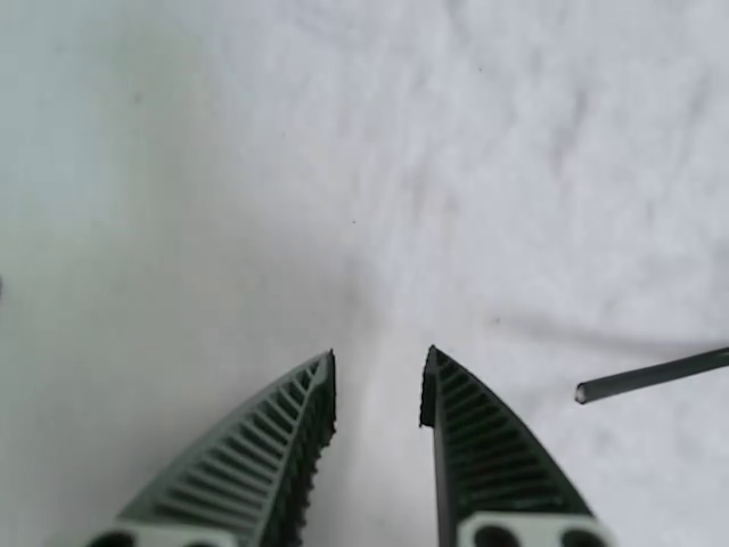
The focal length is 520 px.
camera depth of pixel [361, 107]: 146 mm.
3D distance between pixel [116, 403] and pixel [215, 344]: 39 mm.
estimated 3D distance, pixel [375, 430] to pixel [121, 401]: 80 mm.
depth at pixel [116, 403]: 163 mm.
